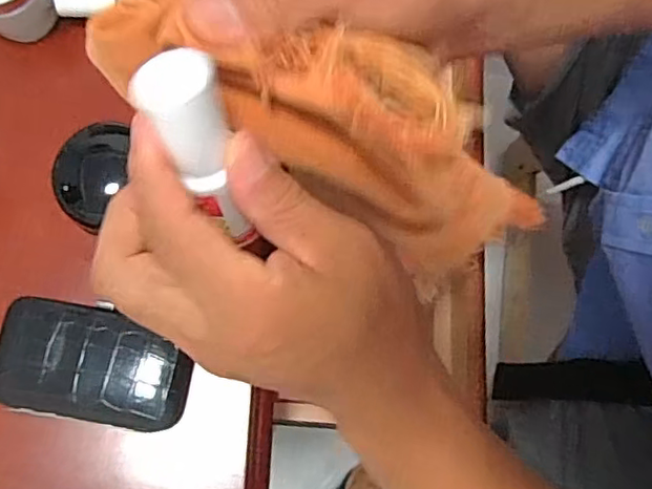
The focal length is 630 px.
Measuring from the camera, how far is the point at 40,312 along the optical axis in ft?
1.116

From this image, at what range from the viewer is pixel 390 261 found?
241 millimetres

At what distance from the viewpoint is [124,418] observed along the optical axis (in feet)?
1.084

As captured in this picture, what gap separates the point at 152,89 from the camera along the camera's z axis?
0.655 feet

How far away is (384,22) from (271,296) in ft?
0.358

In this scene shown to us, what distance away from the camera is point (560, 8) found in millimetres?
283

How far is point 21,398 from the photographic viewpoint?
33.0 centimetres

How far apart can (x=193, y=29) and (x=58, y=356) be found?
208 millimetres

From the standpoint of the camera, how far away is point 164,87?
0.200 metres

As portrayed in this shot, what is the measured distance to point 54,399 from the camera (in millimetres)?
331

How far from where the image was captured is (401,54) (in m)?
0.241

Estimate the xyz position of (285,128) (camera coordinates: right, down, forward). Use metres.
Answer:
(-0.017, -0.046, 0.251)

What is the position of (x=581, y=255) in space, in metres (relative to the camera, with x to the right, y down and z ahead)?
(0.204, 0.009, 0.534)

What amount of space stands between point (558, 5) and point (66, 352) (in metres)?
0.296

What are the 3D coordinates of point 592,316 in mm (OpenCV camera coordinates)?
(196, 54, 491)

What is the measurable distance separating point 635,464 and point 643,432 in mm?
23
